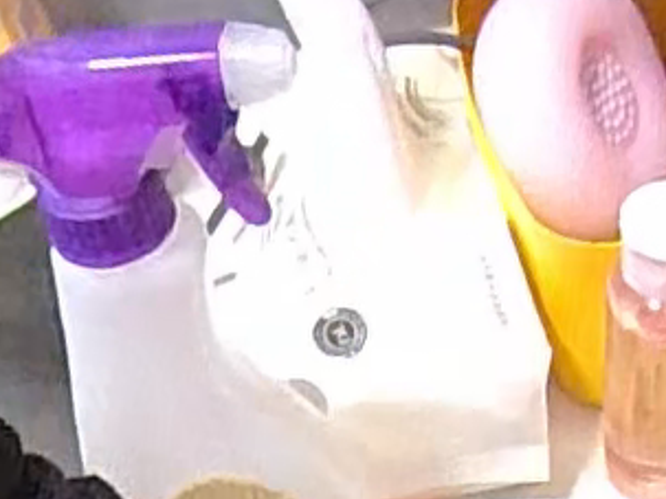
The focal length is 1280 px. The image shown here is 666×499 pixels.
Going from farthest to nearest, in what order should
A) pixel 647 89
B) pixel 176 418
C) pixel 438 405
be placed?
1. pixel 647 89
2. pixel 438 405
3. pixel 176 418

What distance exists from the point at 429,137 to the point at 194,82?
291 mm

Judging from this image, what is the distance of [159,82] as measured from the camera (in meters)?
0.30

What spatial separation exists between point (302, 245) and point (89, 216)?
218 millimetres

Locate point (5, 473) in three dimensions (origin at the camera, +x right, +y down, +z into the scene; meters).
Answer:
(-0.065, 0.045, 0.262)

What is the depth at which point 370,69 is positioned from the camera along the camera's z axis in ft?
1.73

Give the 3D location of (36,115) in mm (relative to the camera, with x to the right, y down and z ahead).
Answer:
(-69, -32, 309)

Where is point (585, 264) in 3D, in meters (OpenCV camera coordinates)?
(0.111, 0.007, 0.555)

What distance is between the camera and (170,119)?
0.31 m

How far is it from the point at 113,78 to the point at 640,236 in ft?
0.70

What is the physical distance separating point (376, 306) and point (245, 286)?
6.0 cm

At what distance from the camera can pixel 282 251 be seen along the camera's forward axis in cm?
54.0

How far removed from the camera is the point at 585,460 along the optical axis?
0.56 m

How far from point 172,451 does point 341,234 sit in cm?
16.8

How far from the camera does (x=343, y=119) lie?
0.54 meters

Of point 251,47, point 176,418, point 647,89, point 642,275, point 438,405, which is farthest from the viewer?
point 647,89

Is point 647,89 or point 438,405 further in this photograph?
point 647,89

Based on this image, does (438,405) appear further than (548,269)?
No

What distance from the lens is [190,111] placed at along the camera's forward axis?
306 mm

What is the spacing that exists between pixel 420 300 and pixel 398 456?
0.06 metres

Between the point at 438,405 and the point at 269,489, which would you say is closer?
the point at 269,489

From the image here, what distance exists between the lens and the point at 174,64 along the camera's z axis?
11.74 inches

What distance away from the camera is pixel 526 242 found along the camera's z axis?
552mm
